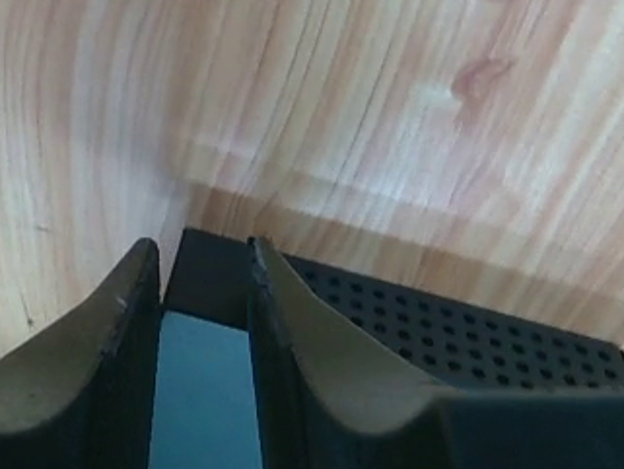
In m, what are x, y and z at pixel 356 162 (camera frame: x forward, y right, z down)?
(0.151, 0.009, -0.014)

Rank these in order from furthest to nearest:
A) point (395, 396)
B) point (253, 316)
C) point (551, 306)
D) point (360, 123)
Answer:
1. point (551, 306)
2. point (360, 123)
3. point (253, 316)
4. point (395, 396)

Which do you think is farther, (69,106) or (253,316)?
(69,106)

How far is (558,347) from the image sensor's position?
0.550 feet

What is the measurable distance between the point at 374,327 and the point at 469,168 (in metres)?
0.037

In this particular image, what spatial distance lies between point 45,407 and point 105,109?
3.45 inches

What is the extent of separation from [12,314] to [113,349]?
10.6cm

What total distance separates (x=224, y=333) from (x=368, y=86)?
0.174ft

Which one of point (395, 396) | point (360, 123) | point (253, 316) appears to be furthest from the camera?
point (360, 123)

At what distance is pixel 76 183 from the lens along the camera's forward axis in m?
0.157

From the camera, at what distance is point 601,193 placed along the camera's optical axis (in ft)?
0.501

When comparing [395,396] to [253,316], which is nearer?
[395,396]

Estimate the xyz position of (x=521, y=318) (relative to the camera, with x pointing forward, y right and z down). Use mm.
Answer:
(171, 44, 17)

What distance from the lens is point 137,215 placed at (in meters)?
0.161

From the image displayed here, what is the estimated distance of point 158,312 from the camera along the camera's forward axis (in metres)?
0.126

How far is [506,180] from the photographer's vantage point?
152mm

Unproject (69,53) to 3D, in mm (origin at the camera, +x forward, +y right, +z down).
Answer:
(138, -47, -35)

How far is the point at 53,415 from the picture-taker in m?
0.065

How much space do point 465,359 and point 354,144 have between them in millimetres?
47

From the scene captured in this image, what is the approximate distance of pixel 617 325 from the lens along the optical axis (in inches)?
6.85

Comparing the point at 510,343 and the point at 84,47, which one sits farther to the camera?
the point at 510,343

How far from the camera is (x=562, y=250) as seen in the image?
0.531 ft

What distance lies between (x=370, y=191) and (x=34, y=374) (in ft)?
0.291
